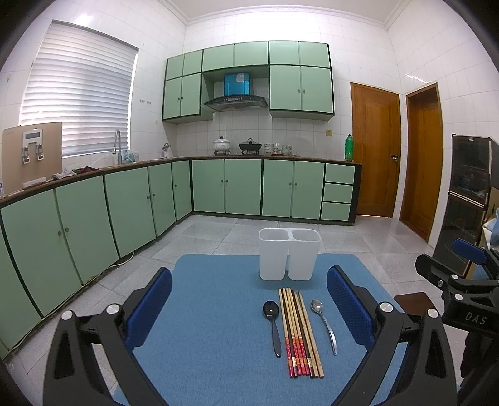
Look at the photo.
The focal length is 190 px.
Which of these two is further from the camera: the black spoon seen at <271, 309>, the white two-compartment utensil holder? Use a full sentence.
Measured from the camera, the farther of the black spoon seen at <271, 309> and the white two-compartment utensil holder is the white two-compartment utensil holder.
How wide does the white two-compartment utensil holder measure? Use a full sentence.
The breadth of the white two-compartment utensil holder is about 0.142 meters.
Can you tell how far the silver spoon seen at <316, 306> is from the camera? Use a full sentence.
The camera sees the silver spoon seen at <316, 306> at a depth of 0.369 meters.
